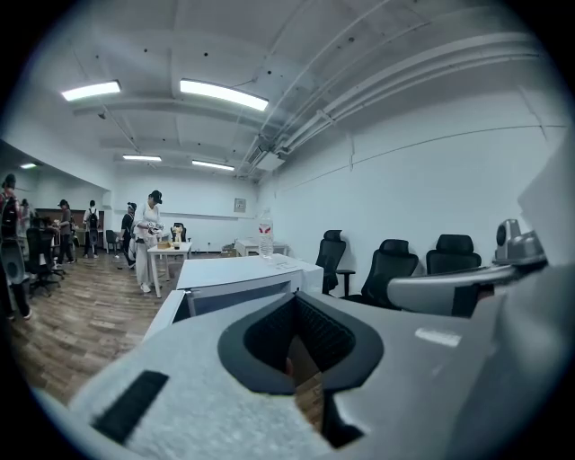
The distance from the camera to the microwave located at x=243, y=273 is 0.37 m.
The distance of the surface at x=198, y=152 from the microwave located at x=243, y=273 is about 4.60 m.
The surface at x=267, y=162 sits 3.36 m from the camera.
